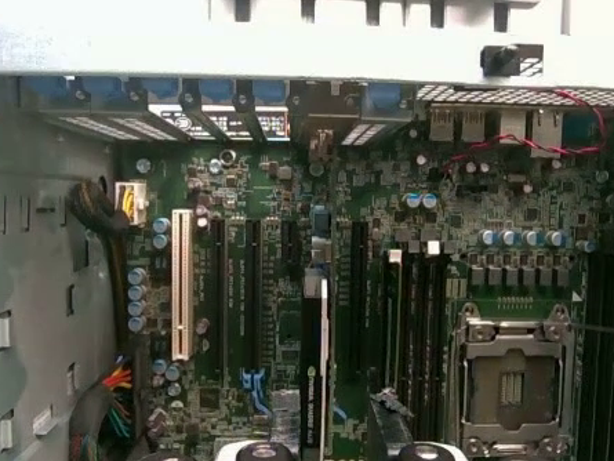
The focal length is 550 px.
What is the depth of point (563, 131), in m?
0.31
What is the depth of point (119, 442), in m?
0.29
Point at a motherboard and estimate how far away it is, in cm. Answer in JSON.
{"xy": [313, 283], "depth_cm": 25.3}
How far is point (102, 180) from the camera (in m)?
0.30
